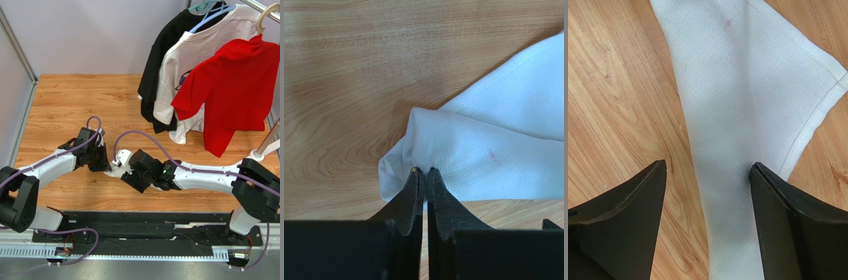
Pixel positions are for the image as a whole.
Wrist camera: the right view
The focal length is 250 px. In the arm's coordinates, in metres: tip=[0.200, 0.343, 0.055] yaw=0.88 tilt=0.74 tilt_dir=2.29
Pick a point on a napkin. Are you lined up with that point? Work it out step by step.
Napkin: pixel (736, 105)
Where the gripper would land if lowered vertically: (701, 156)
Gap right in the image ≈ 0.025 m
Gap up in the image ≈ 0.037 m
Image right, in the arm's axes = (cos(yaw), sin(yaw)) = (cos(0.88), sin(0.88)) = (0.637, 0.771)
Image up, in the arm's axes = (-sin(yaw), cos(yaw)) = (-0.771, 0.637)
Move = gap right × image right + gap up × image up = 0.025 × (0.637, 0.771) + 0.037 × (-0.771, 0.637) = (-0.013, 0.043) m
New position = tip + move = (0.200, 0.343) + (-0.013, 0.043) = (0.187, 0.386) m
Length of the move = √((-0.013)² + 0.043²) = 0.045 m
Lined up (within 0.02 m)? 0.045 ≥ 0.02, so no
